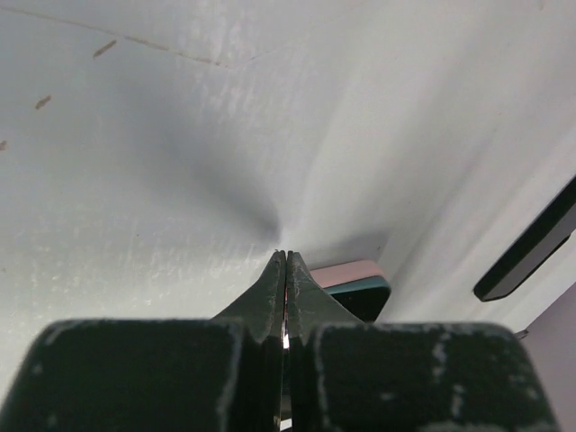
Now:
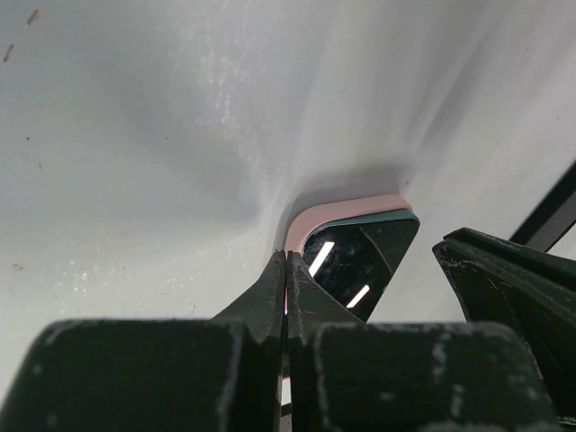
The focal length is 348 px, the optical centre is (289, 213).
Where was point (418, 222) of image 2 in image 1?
[388, 290]
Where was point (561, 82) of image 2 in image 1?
[525, 154]
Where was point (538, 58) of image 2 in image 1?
[504, 137]
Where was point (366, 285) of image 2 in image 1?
hidden
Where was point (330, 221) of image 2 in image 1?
hidden
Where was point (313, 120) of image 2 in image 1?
[285, 207]
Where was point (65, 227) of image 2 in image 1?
[29, 319]
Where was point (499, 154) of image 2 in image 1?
[467, 216]
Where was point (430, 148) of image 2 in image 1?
[401, 218]
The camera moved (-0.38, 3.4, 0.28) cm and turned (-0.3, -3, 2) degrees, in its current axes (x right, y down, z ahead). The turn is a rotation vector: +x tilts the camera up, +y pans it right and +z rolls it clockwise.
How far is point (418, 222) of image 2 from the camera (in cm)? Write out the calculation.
Match in image 1: (388, 290)
Lens distortion: small
Corrected for the turn = (388, 290) rotated by (0.3, 3, -2) degrees = (411, 285)
Parallax in y = 285 - 222 = 63 px
Pixels from centre = 285 - 213 = 72 px
Depth = (focal length * move down - pixels from centre * move ahead) / parallax = (348 * 3.4 - 72 * 0.28) / 63 = (1183.2 - 20.16) / 63 = 1163.04 / 63 = 18.5 cm
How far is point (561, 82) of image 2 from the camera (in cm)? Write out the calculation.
Match in image 1: (525, 154)
Lens distortion: small
Corrected for the turn = (525, 154) rotated by (0.3, 3, -2) degrees = (550, 141)
Parallax in y = 141 - 82 = 59 px
Pixels from centre = 141 - 213 = -72 px
Depth = (focal length * move down - pixels from centre * move ahead) / parallax = (348 * 3.4 - (-72) * 0.28) / 59 = (1183.2 - (-20.16)) / 59 = 1203.36 / 59 = 20.4 cm
